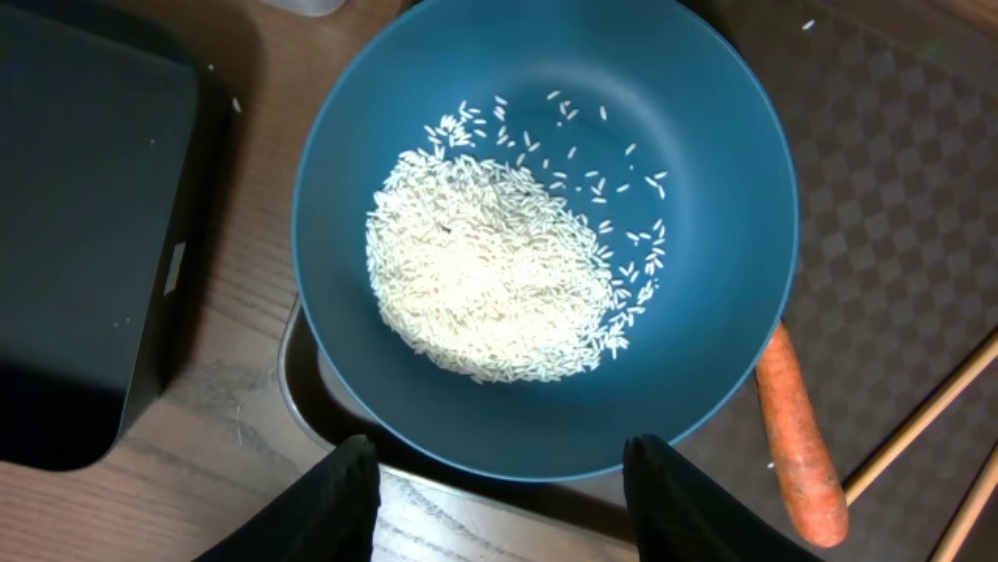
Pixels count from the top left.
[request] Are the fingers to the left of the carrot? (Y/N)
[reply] Y.
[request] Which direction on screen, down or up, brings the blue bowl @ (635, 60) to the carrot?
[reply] Down.
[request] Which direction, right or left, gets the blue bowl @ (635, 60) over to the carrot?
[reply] Right.
